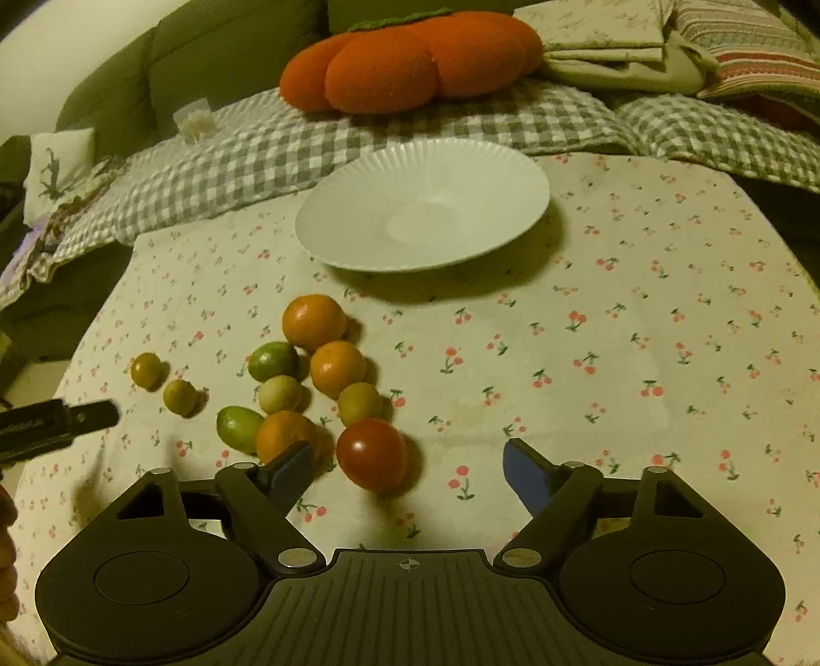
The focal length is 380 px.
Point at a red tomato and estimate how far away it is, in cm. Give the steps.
Position in the image: (372, 454)
Endpoints: (344, 431), (404, 480)
Apparent size = sqrt((404 - 344)^2 + (480 - 431)^2) = 77 px
Actual size ≈ 3.8 cm
Depth = focal length * actual size / apparent size = 380 * 3.8 / 77 = 18.8 cm
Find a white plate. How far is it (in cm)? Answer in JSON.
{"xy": [358, 205], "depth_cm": 33.3}
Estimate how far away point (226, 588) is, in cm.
4.6
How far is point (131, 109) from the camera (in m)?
0.737
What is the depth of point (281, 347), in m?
0.236
